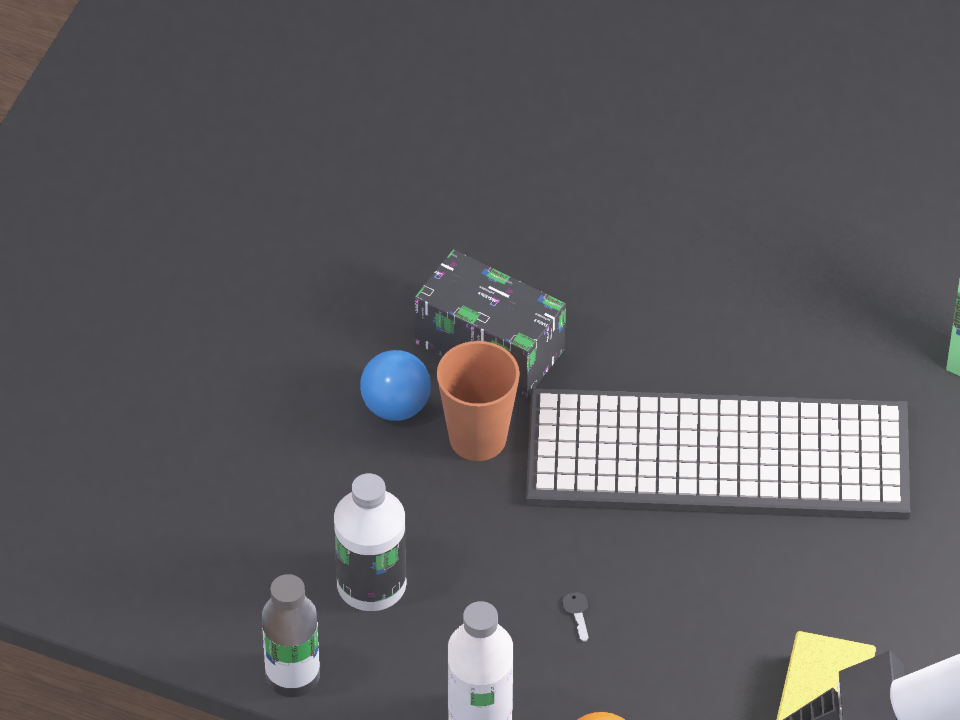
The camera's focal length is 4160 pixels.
Q: Grasp planning: width of the ball in feet?
A: Somewhere near 0.2 ft.
Q: Does a 0.1 ft opening suffice to grasp the bottle at (370, 545) across its width? Return a boolean.
A: false
Q: What's the camera's distance to the keyboard in feet?
A: Somewhere near 12.8 ft.
Q: How long is the keyboard in actual size in feet?
A: Looks like 1.2 ft.
